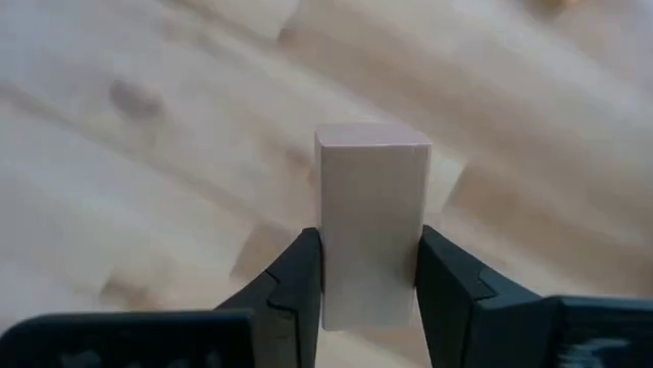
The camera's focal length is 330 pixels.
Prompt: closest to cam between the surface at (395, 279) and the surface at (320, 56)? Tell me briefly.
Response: Should be the surface at (395, 279).

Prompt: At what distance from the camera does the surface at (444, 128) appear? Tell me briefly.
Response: Close to 222 millimeters.

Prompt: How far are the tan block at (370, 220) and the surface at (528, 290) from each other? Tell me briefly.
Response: ~42 millimeters

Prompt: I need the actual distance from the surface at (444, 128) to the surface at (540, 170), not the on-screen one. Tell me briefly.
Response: Straight line: 74 millimeters.

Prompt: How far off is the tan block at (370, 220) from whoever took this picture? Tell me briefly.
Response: Roughly 95 millimeters from the viewpoint.

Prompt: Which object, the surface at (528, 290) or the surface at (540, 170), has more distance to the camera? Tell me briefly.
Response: The more distant is the surface at (540, 170).

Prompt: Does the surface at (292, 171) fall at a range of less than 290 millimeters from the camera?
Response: yes

